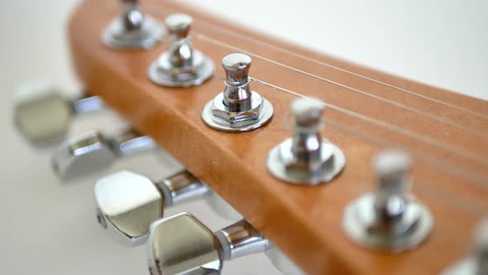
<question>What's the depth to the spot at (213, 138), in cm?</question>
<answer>18.3 cm</answer>
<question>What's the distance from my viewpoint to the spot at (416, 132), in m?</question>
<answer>0.178 m</answer>
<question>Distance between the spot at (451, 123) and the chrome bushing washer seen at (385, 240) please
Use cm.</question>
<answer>3.8 cm</answer>
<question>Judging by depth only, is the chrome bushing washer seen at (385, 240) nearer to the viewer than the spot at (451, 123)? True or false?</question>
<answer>True</answer>
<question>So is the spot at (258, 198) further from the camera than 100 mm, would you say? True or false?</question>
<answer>True</answer>
